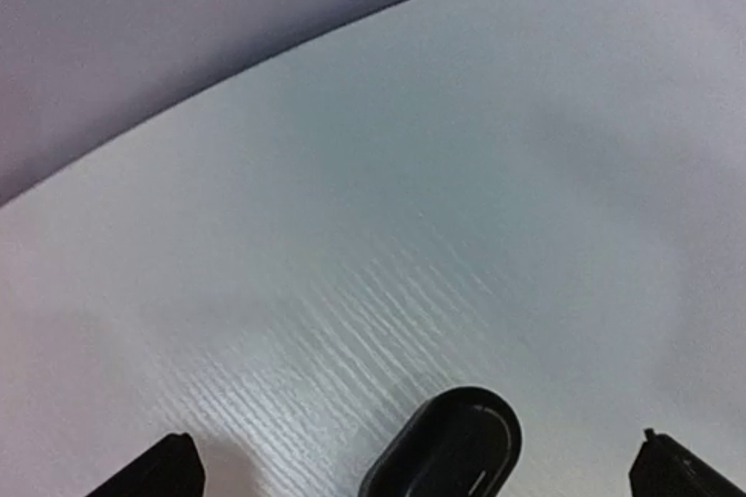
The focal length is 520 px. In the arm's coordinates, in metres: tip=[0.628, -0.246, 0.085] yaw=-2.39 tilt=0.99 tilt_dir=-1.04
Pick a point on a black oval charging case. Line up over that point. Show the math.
Black oval charging case: at (435, 482)
Going straight down, the gripper lands at: (335, 472)
Gap right in the picture ≈ 0.029 m
Gap up in the picture ≈ -0.003 m
Picture right, in the arm's axes = (cos(yaw), sin(yaw)) = (cos(-2.39), sin(-2.39)) = (-0.731, -0.683)
Picture up, in the arm's axes = (-sin(yaw), cos(yaw)) = (0.683, -0.731)
Move = gap right × picture right + gap up × picture up = 0.029 × (-0.731, -0.683) + (-0.003) × (0.683, -0.731) = (-0.023, -0.018) m
Target = tip + move = (0.628, -0.246) + (-0.023, -0.018) = (0.605, -0.264) m
Distance to move = √((-0.023)² + (-0.018)²) = 0.029 m
Lined up already (within 0.02 m)? 0.029 ≥ 0.02, so no
